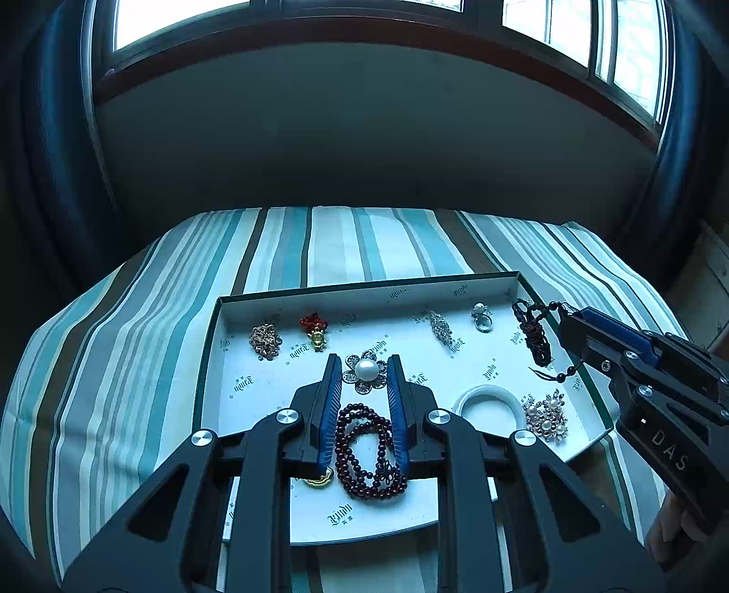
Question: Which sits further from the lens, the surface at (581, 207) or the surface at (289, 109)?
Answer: surface at (581, 207)

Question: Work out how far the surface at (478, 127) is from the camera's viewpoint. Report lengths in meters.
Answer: 0.589

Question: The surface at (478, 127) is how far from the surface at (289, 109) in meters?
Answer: 0.471

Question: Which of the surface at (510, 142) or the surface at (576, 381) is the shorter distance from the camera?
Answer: surface at (576, 381)

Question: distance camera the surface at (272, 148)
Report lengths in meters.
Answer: 0.586

